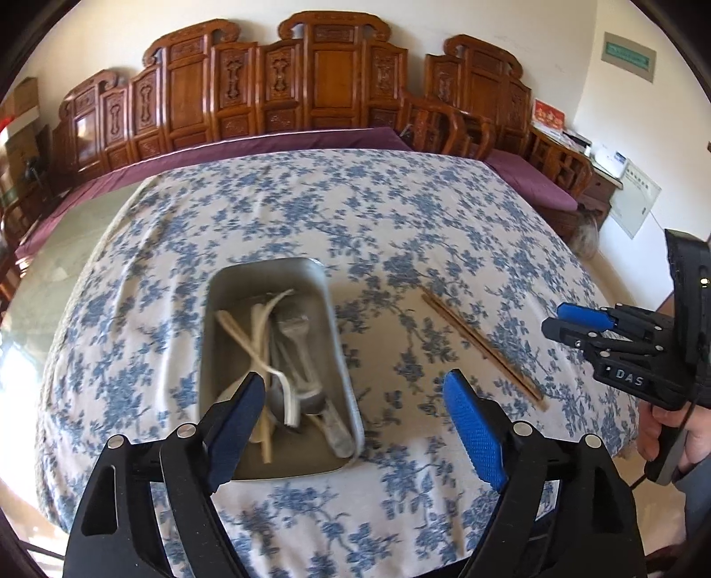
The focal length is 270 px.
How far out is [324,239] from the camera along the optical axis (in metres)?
0.384

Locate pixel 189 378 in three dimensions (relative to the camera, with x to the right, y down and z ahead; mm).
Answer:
(-171, 78, 237)

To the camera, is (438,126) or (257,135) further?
(257,135)

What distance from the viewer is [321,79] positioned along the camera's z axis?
3.043 feet

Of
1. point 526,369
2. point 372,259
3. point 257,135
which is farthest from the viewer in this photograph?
point 257,135

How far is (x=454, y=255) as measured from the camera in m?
0.387

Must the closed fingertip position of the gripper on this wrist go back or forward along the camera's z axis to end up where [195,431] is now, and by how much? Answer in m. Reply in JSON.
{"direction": "back", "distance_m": 0.059}

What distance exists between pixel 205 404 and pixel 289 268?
0.164 m

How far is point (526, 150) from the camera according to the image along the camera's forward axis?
119.6 cm

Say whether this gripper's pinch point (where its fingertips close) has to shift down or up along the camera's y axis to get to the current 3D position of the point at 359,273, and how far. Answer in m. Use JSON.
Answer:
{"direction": "up", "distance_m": 0.072}

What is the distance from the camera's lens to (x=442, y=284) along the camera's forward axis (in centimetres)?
34.7

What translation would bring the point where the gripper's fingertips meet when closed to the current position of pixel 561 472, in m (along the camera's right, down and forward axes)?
(0.066, 0.019, -0.075)

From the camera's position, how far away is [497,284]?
1.170 ft

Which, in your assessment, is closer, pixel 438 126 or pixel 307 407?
pixel 307 407

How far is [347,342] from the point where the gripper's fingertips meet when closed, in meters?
0.152

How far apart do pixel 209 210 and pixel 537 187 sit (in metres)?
1.166

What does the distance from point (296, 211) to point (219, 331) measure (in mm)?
251

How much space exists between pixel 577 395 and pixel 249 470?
0.381m

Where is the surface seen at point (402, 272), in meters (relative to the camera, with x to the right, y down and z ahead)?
(0.062, -0.039, 0.353)

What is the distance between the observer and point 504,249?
414mm

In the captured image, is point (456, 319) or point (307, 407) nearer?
point (307, 407)

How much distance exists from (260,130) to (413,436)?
1.319 m

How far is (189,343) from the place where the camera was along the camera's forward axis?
0.261m

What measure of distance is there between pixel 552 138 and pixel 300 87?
138.8 cm

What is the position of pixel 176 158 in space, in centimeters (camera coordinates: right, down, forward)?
(-77.7, -62.4, 87.8)

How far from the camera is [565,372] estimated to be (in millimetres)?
270

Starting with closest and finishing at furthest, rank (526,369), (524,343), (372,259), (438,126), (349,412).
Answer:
(349,412), (526,369), (524,343), (372,259), (438,126)
